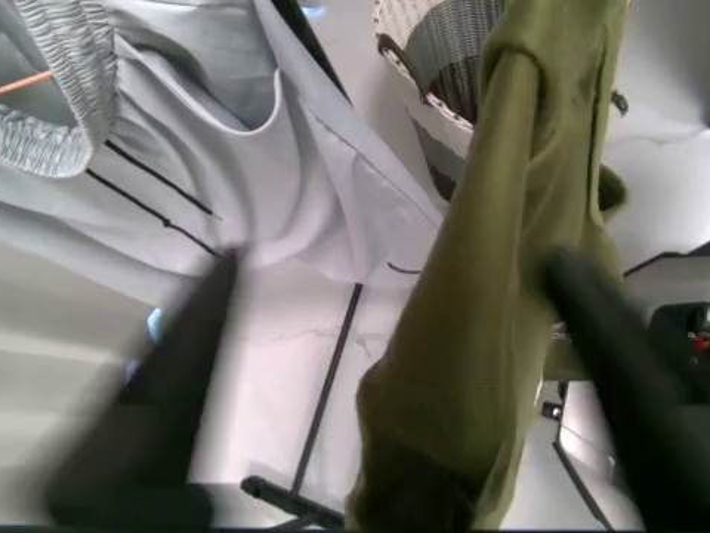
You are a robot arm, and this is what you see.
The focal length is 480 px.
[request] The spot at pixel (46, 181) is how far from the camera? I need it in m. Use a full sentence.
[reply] The z-distance from the camera to the spot at pixel (46, 181) is 0.385 metres.
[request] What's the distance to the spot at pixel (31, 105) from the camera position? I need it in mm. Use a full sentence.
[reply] The z-distance from the camera to the spot at pixel (31, 105) is 353 millimetres.
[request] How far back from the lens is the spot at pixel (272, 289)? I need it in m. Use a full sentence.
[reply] The z-distance from the camera to the spot at pixel (272, 289) is 1.305 metres.
